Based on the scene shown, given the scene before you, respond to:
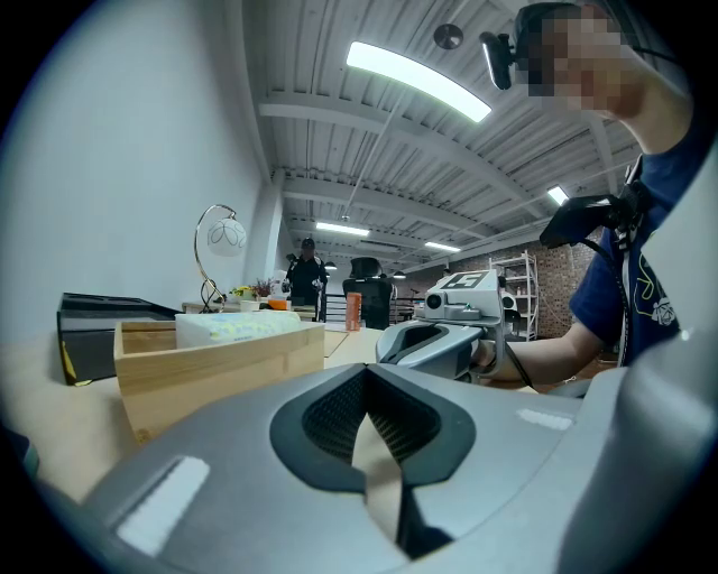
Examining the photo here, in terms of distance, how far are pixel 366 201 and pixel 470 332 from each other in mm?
3290

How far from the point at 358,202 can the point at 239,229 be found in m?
2.847

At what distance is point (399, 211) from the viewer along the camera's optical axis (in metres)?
3.151

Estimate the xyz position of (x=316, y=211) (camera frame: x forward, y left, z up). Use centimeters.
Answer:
(386.7, 104.2, 179.7)

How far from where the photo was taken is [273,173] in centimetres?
238.2

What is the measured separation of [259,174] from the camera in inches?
79.97

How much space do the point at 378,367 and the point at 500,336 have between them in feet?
0.420

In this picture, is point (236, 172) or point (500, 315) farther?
point (236, 172)

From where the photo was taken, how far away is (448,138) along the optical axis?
1676 millimetres

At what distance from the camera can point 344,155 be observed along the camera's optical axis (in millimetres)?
2228

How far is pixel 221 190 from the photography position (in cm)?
123.8

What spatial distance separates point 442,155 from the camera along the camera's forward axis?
5.708 feet

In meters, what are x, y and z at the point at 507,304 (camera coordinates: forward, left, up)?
(1.838, -1.975, -0.260)

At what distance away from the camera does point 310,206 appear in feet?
12.046

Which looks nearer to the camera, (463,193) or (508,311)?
(508,311)

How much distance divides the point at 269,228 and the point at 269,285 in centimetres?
123.4

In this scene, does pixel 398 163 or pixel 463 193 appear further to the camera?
pixel 463 193

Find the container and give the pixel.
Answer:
(219,371)
